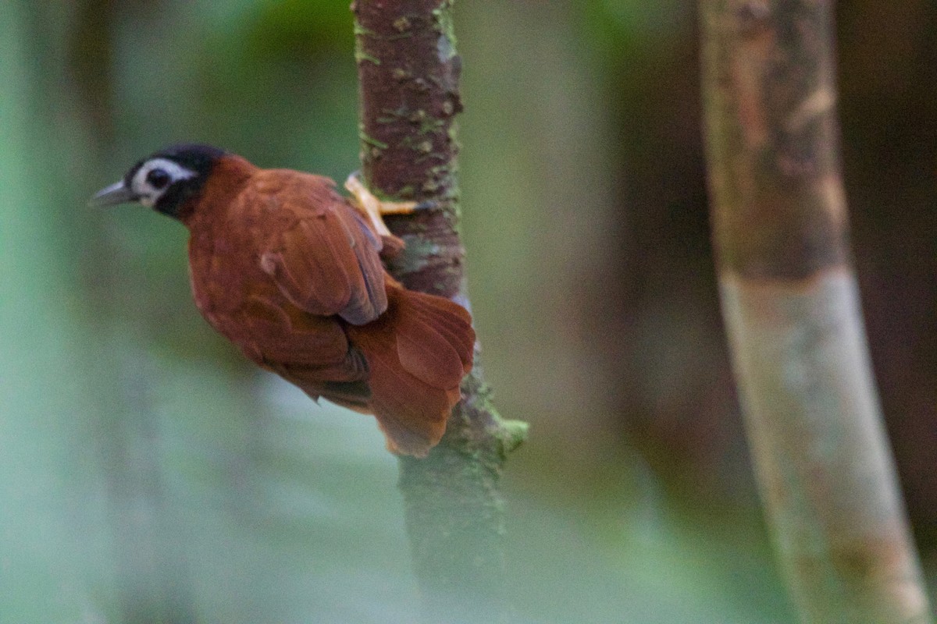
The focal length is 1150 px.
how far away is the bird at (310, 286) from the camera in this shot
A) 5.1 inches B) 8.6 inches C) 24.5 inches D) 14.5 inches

D) 14.5 inches

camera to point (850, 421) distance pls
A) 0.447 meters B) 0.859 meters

A) 0.447 meters

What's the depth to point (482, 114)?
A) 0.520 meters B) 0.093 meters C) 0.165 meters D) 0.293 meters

A) 0.520 meters

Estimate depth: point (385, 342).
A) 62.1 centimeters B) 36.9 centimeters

B) 36.9 centimeters

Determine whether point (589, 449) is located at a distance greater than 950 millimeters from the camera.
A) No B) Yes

A) No

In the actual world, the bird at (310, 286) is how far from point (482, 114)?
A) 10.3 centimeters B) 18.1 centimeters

B) 18.1 centimeters

